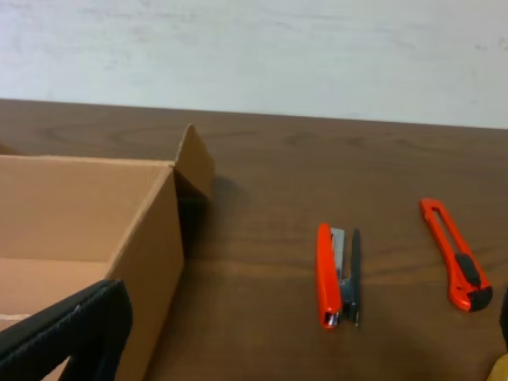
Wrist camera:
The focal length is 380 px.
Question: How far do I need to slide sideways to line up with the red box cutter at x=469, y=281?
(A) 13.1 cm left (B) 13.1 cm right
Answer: B

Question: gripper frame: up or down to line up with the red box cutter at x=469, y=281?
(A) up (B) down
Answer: B

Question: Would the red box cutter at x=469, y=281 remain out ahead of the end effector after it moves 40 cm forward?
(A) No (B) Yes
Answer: A

